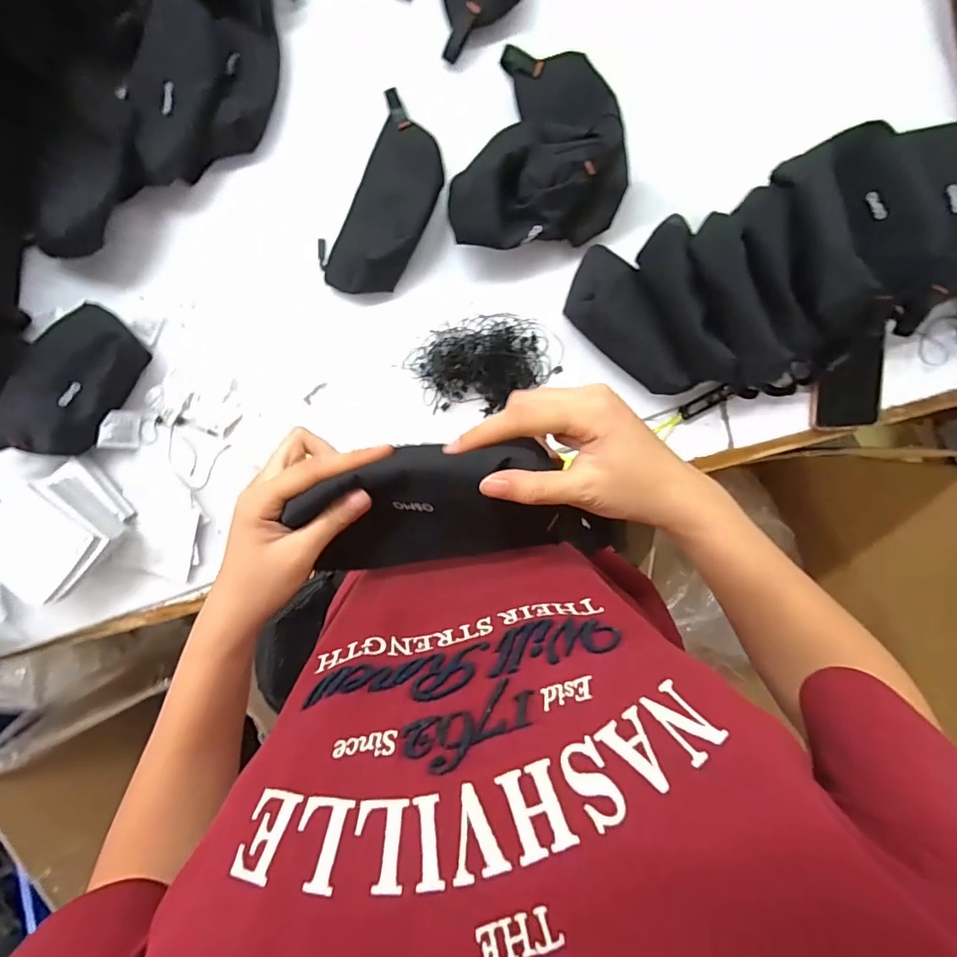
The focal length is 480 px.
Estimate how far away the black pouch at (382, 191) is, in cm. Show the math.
Edges: (397, 91), (326, 284)
True span ≈ 22.6 cm
Span in the image = √((397 - 326)² + (284 - 91)²) = 206 px
Distance = focal length · true span / span in the image = 480 · 22.6 / 206 = 52.7 cm
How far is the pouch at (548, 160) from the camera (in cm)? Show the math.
Edges: (510, 45), (510, 249)
True span ≈ 21.6 cm
Span in the image = 249 - 45 = 204 px
Distance = focal length · true span / span in the image = 480 · 21.6 / 204 = 50.8 cm
